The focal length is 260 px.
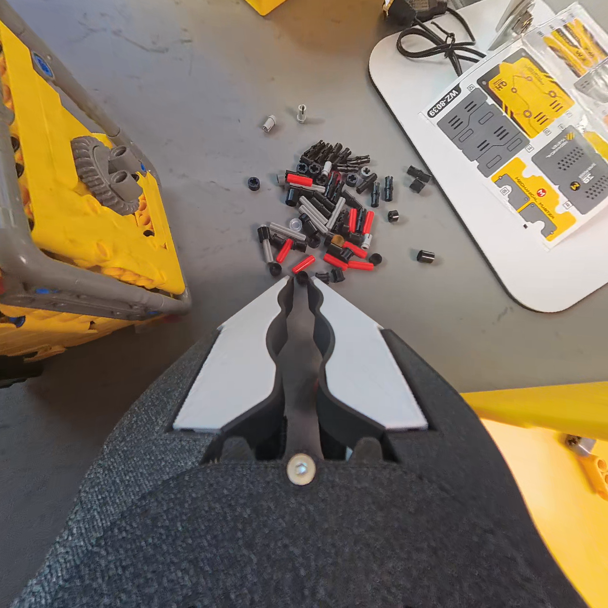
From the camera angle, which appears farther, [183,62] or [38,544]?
[183,62]

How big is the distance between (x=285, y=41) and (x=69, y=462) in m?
0.30

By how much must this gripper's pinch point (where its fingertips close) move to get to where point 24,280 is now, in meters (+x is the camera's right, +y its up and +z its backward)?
(-0.067, -0.009, 0.092)

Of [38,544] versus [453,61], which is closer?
[38,544]

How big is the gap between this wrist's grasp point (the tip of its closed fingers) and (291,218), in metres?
0.04

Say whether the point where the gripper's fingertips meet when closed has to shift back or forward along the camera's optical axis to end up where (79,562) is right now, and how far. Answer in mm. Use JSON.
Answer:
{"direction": "back", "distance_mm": 110}

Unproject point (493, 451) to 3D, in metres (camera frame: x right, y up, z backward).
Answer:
(0.044, -0.034, -0.059)

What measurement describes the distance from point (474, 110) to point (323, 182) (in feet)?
0.38

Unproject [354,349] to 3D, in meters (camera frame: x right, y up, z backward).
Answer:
(0.017, -0.015, -0.086)

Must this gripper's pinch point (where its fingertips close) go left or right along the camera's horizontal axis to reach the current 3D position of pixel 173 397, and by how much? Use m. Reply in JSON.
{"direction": "left", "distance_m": 0.036}

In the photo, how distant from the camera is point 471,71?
175 millimetres

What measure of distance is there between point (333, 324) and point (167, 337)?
10.3cm

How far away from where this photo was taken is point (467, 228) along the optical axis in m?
0.17

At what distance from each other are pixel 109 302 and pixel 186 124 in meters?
0.14

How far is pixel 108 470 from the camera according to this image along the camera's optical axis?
54mm

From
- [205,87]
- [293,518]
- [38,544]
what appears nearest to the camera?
[293,518]

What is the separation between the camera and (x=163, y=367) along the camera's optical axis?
0.475 feet

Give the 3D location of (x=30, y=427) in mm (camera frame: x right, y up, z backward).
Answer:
(-144, -65, -135)

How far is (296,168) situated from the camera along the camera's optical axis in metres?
0.17

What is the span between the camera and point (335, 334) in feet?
0.30

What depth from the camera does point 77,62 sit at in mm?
169

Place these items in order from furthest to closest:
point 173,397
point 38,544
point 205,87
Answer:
point 205,87 > point 38,544 > point 173,397

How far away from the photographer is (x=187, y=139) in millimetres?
167

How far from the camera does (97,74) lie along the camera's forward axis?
0.554 ft

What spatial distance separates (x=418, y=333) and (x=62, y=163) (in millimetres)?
178

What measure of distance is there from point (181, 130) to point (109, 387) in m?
0.17

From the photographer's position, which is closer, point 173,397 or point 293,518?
point 293,518
